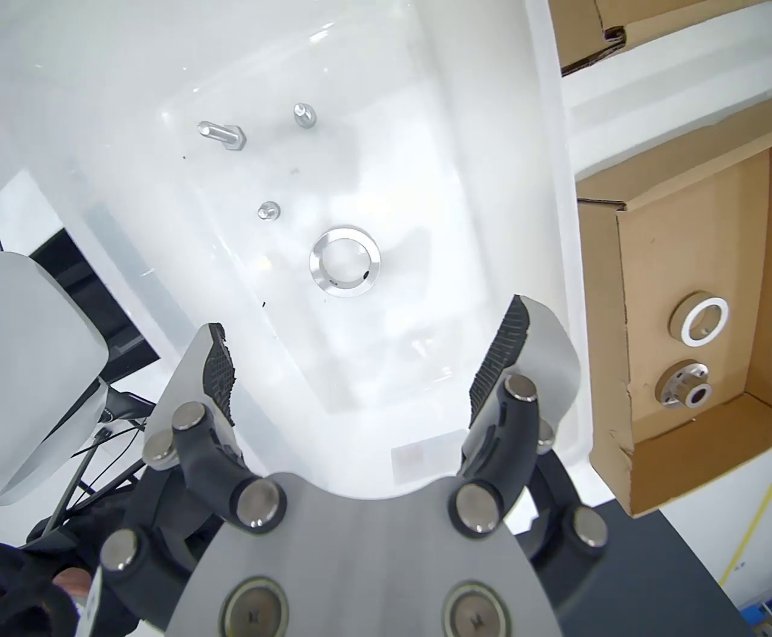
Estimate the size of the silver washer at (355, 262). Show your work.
Physical size ≈ 5.2 cm
Edge pixels: (309, 262), (380, 262)
Size in pixels = 380 - 309 = 71 px
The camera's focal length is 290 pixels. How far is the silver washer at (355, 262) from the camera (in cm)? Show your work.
Depth = focal length × physical size / size in pixels = 290 × 5.2 / 71 = 21.2 cm
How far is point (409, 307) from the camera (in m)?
0.233
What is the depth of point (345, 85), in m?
0.170
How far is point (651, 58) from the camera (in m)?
0.166
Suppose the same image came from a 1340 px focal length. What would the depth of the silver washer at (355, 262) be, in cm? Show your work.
Depth = focal length × physical size / size in pixels = 1340 × 5.2 / 71 = 98.1 cm
